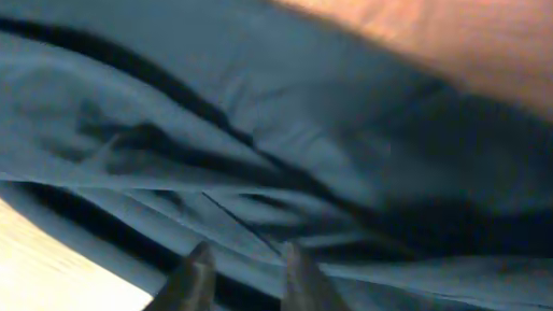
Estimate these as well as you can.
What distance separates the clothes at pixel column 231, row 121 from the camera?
0.179 m

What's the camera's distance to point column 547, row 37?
0.140 m

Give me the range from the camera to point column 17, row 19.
0.224 m

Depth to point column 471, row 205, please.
0.147 m

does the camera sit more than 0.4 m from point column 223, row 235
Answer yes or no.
No

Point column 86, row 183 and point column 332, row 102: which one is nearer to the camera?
Point column 332, row 102

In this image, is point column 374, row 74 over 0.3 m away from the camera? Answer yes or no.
No

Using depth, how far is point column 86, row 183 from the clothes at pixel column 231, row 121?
0.095 m

